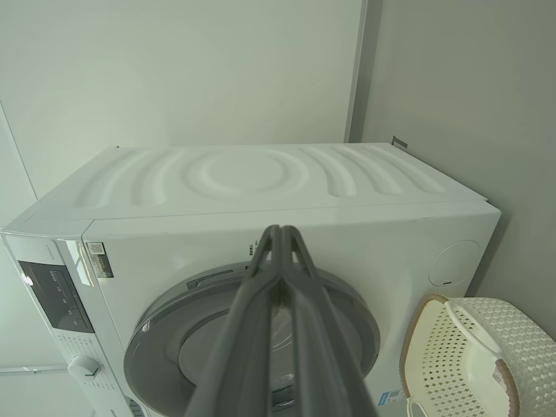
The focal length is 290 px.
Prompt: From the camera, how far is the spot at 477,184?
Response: 0.508 metres

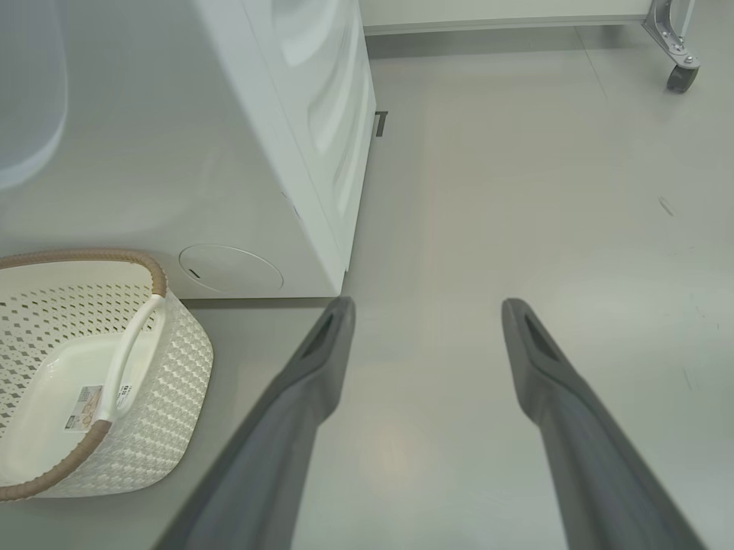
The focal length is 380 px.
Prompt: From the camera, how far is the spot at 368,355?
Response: 0.432 metres

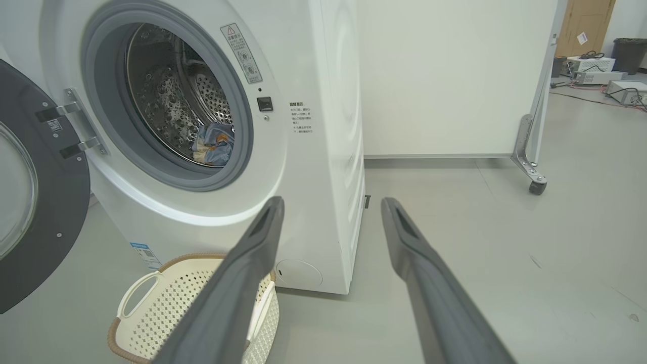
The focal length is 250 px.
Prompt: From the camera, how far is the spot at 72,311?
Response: 0.610 metres

